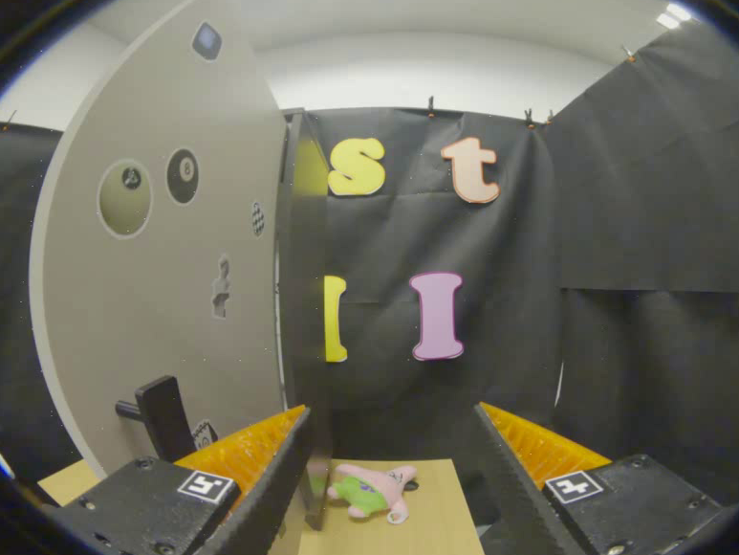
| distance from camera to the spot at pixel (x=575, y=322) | 78.8cm. |
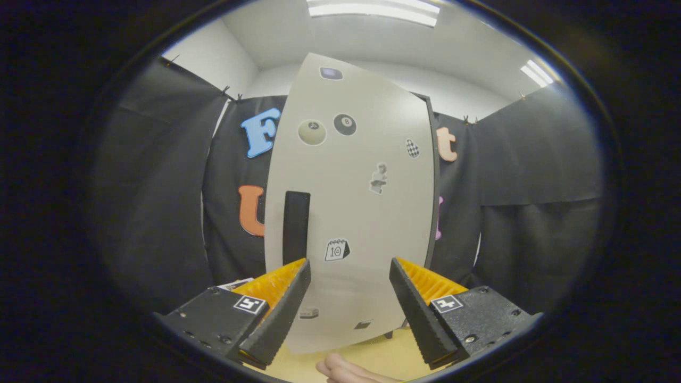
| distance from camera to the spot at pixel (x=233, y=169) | 83.9cm. |
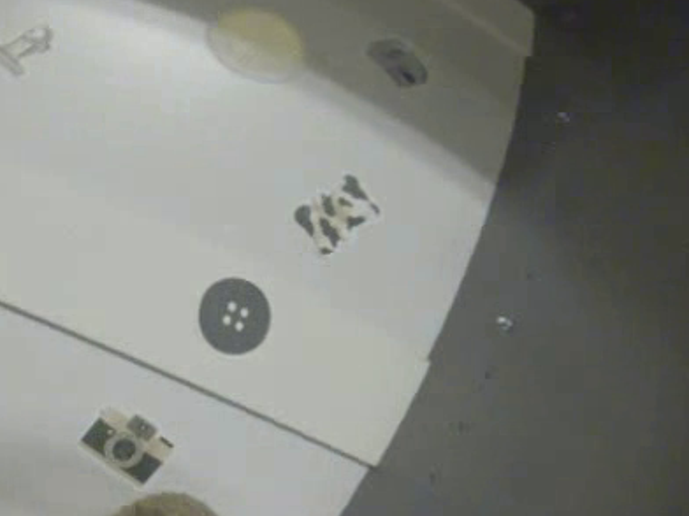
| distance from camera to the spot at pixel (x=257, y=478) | 27.3cm. |
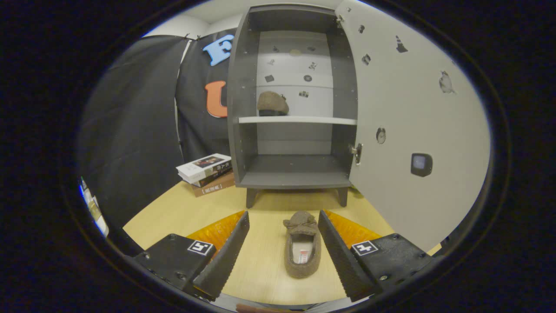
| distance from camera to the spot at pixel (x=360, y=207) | 42.3cm. |
